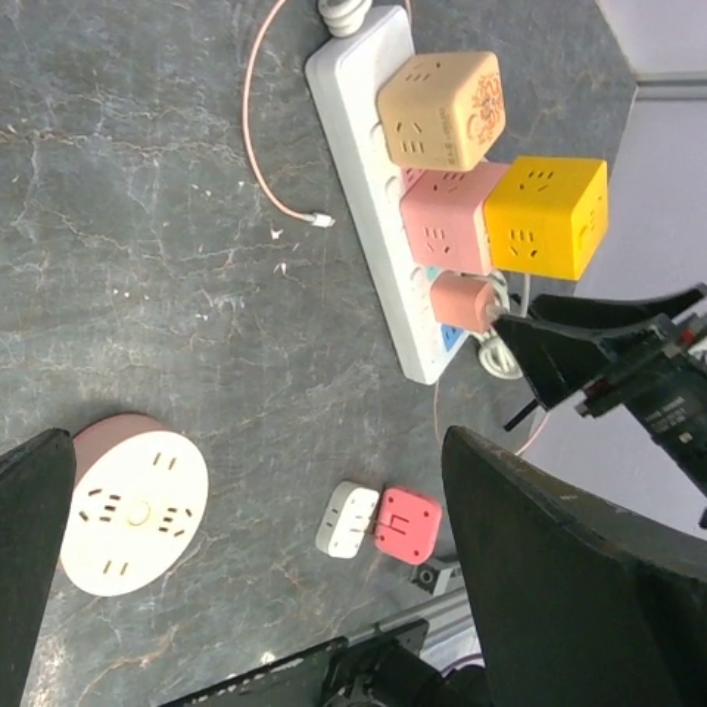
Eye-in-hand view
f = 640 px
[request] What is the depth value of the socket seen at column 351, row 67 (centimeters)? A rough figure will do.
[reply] 39 cm
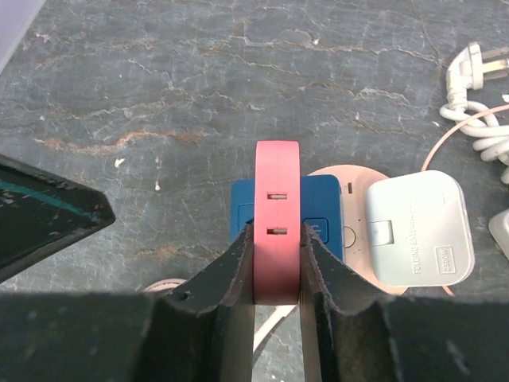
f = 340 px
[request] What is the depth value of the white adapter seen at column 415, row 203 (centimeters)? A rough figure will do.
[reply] 20 cm
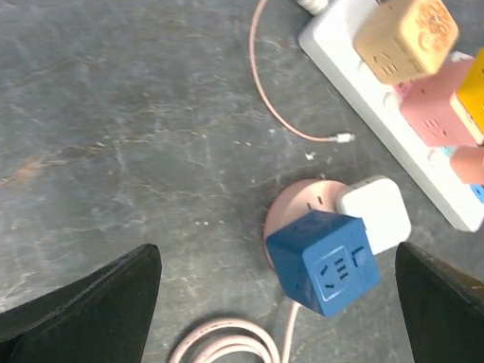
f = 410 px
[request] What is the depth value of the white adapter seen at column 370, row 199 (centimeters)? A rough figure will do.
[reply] 36 cm
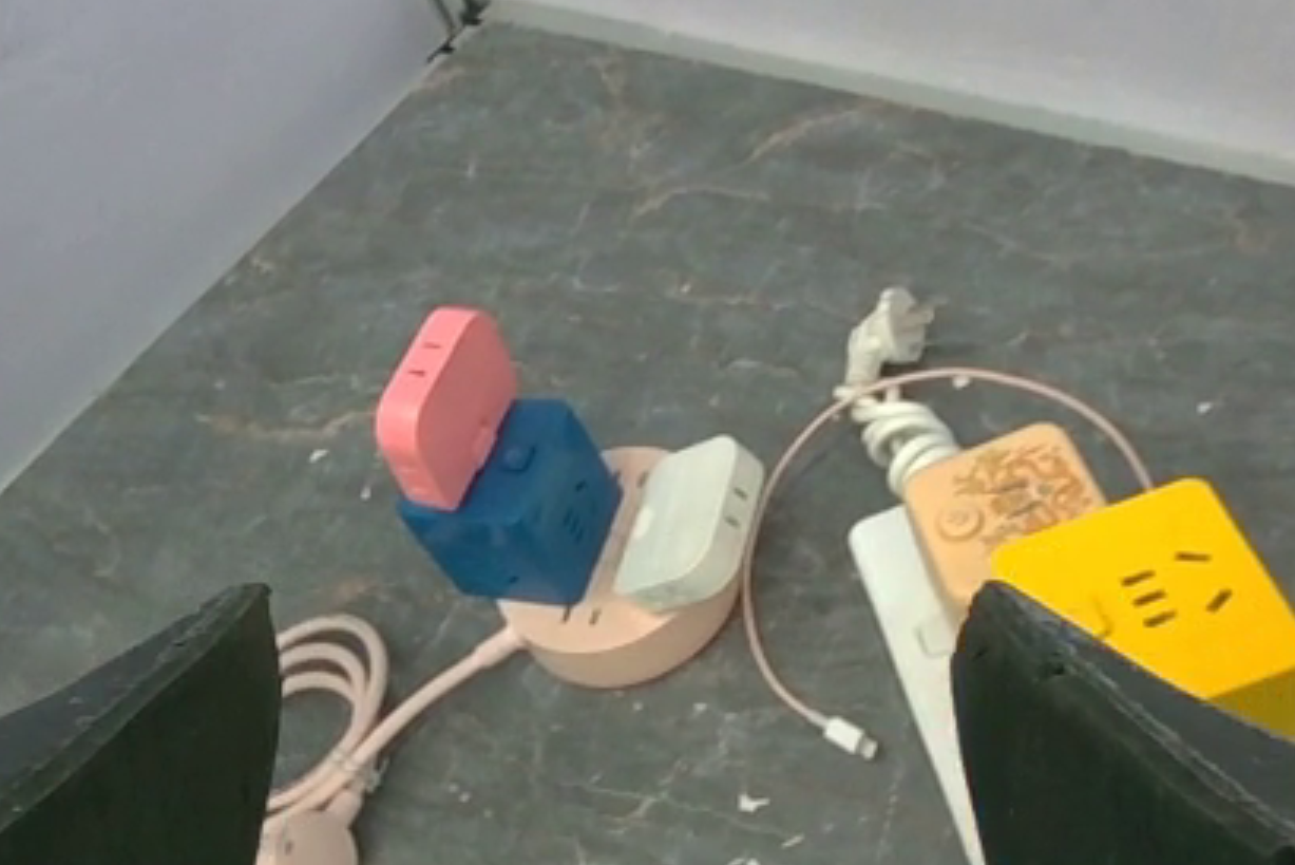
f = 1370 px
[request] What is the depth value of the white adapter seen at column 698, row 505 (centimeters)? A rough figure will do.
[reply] 51 cm
